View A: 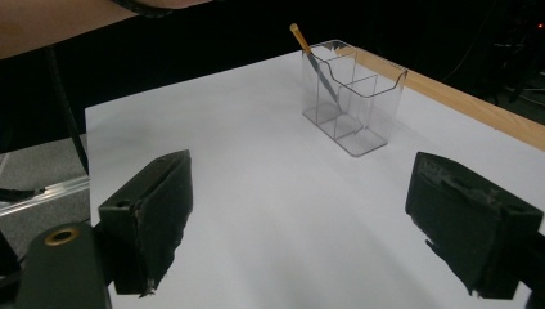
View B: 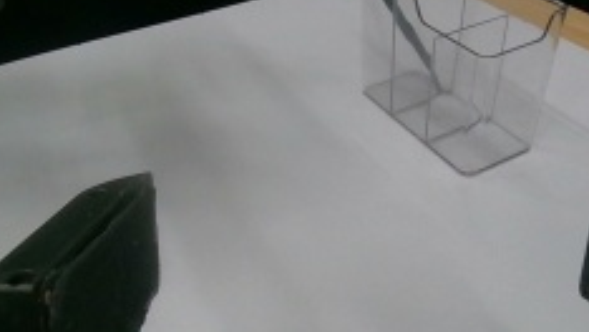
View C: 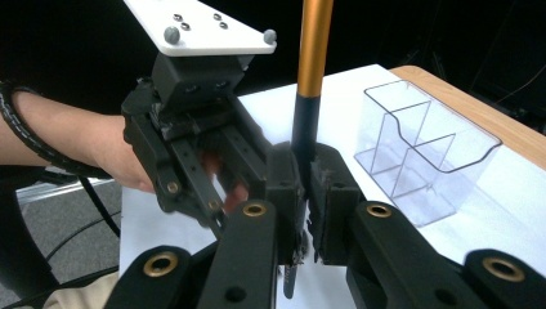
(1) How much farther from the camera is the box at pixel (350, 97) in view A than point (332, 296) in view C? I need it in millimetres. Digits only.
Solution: 62
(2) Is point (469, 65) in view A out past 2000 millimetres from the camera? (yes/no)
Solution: no
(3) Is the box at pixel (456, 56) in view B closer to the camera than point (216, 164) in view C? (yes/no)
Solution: no
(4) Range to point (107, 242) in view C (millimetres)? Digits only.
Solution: 1048
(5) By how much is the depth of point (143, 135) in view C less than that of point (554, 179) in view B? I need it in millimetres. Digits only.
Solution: 180
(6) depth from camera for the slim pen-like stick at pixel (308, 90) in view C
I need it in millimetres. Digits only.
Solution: 83
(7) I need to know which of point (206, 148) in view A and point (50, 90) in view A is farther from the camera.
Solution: point (50, 90) in view A
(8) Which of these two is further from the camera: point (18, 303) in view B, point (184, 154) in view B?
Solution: point (184, 154) in view B
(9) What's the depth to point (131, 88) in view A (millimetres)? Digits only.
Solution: 1205
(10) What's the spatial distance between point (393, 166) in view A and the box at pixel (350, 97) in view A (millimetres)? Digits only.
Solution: 101
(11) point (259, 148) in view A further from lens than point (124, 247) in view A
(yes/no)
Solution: yes
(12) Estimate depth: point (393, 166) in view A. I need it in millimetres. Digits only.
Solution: 336
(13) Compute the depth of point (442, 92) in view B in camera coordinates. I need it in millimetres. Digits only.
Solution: 335
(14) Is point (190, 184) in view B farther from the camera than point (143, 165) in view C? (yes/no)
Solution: yes
